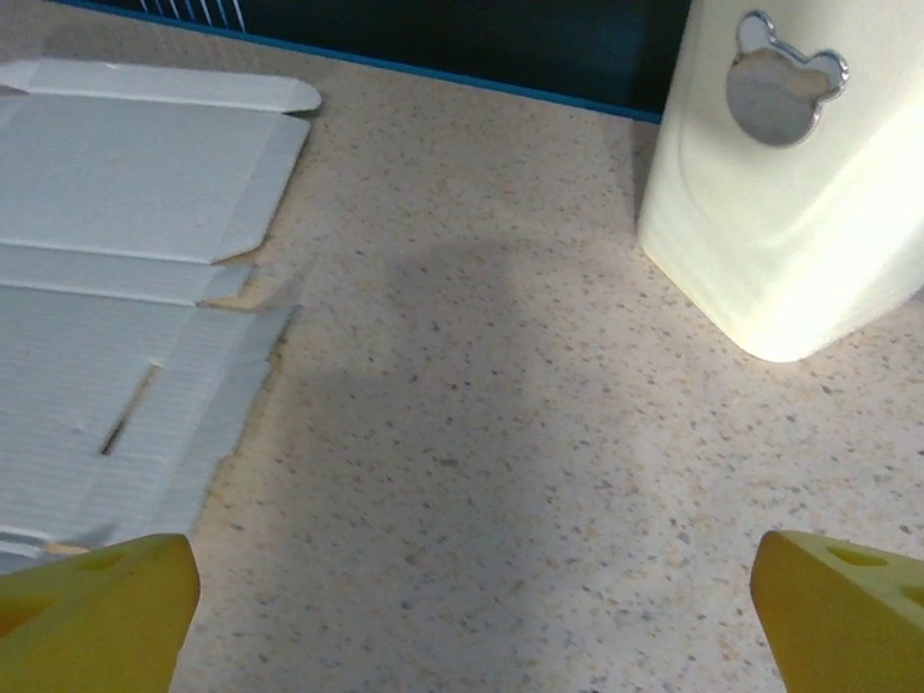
Fingertips to the cardboard at <130, 389>, what's the distance? No need to be exact. Tell me briefly.
Answer:
245 mm from the fingertips.
